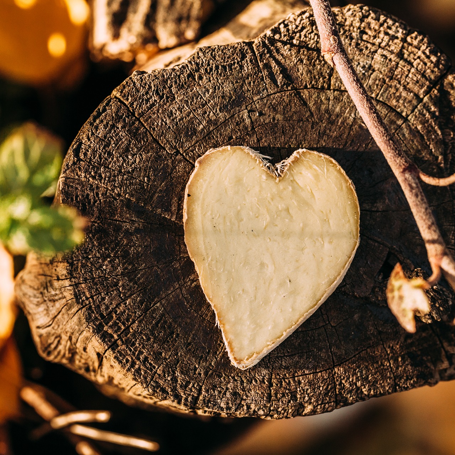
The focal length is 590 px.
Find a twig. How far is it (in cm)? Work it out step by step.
Pixel: (113, 438)
Opposite edges: (68, 428), (158, 448)
Size in pixels = sqrt((158 - 68)**2 + (448 - 428)**2) = 92 px
Physical size ~ 2.4 cm
Distance = focal length * physical size / size in pixels = 590 * 2.4 / 92 = 15.4 cm
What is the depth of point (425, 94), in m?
0.12
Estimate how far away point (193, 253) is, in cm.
11.6
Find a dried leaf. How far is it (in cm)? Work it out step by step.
Pixel: (406, 298)
Opposite edges: (398, 263), (414, 331)
Size in pixels = sqrt((414 - 398)**2 + (331 - 263)**2) = 70 px
Physical size ~ 1.3 cm
Distance = focal length * physical size / size in pixels = 590 * 1.3 / 70 = 11.0 cm
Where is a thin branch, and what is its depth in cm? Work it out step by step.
Pixel: (79, 418)
Opposite edges: (49, 422), (110, 414)
Size in pixels = sqrt((110 - 49)**2 + (422 - 414)**2) = 62 px
Physical size ~ 1.6 cm
Distance = focal length * physical size / size in pixels = 590 * 1.6 / 62 = 15.2 cm
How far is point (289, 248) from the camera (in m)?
0.12
